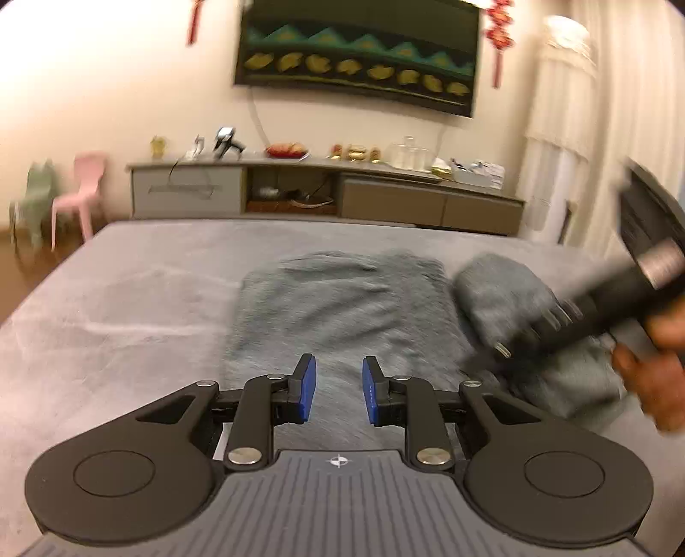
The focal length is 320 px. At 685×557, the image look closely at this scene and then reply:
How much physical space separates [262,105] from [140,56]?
2.972ft

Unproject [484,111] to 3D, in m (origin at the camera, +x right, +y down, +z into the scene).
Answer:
(0.997, -1.198, 1.768)

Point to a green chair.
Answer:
(37, 193)

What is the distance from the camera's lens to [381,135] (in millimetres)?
1787

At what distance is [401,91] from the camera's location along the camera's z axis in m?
1.57

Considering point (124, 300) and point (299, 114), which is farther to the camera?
point (299, 114)

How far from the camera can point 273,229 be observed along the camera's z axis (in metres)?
0.54

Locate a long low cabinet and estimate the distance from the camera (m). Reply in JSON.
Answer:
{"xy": [326, 193], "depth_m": 1.779}

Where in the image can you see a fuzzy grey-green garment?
[343, 309]

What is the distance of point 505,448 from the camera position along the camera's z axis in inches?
2.38

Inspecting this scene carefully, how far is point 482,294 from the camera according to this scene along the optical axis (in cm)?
30.6

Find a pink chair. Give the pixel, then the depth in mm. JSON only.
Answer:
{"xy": [84, 189], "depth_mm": 1551}

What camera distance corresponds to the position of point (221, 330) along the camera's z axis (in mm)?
289

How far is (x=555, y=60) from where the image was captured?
126.3cm

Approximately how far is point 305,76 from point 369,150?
60.1 centimetres

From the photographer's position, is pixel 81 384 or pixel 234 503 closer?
pixel 234 503

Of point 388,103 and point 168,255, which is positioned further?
point 388,103

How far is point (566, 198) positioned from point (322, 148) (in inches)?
65.08

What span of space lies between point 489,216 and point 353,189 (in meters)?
0.86

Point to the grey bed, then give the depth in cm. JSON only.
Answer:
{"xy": [129, 300], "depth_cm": 30.4}

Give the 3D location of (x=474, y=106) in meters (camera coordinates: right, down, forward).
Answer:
(0.912, -1.209, 1.748)

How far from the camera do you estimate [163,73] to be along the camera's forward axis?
137.6 cm
